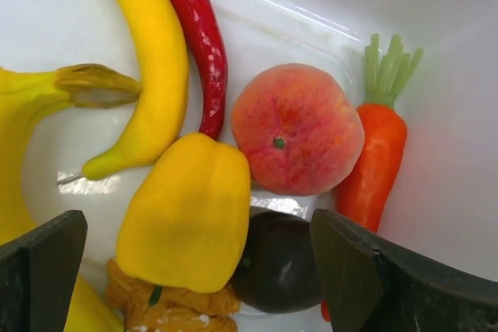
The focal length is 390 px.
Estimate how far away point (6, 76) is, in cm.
21.2
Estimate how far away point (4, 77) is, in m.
0.212
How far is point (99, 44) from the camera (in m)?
0.262
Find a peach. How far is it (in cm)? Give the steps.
Position in the image: (296, 121)
Edge pixels: (268, 68), (326, 191)
Size in pixels = √((326 − 268)² + (191 − 68)²) = 136 px
Actual size ≈ 7.7 cm
Depth = focal length × actual size / size in pixels = 390 × 7.7 / 136 = 22.1 cm
